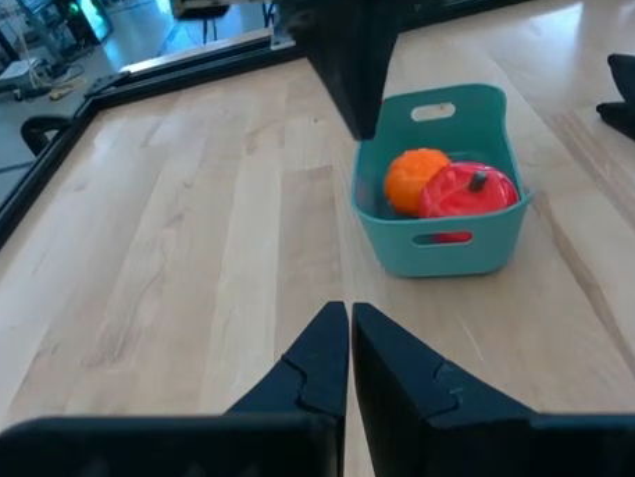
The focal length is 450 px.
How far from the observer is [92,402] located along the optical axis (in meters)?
0.277

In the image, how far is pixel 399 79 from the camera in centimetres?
49.8

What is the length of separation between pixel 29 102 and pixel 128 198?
350.3cm

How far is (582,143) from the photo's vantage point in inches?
13.73

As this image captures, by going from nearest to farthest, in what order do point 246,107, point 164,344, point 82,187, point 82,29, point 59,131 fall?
point 164,344, point 82,187, point 246,107, point 59,131, point 82,29

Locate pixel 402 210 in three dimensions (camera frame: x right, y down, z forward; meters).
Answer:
(0.060, -0.020, 0.322)

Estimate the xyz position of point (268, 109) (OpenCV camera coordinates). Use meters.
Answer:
(-0.056, -0.149, 0.522)

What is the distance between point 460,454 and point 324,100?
0.488 m

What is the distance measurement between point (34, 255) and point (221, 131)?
0.751ft

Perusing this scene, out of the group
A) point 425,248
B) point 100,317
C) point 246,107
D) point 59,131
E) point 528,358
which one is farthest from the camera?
point 59,131

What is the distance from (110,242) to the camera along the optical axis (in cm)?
40.2

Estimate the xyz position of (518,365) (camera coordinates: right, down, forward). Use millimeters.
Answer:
(105, 66, 233)

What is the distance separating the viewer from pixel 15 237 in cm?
44.9

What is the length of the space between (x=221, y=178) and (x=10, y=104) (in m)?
3.696

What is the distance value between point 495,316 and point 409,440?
0.212 meters

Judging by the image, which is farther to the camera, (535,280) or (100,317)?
(100,317)

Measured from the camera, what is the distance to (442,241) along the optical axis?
266 mm

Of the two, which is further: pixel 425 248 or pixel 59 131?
pixel 59 131

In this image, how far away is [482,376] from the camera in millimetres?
233

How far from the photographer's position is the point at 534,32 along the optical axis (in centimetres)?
50.3

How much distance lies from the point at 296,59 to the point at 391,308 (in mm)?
441

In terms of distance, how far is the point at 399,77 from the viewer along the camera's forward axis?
503 mm

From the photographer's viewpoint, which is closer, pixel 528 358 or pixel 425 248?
pixel 528 358
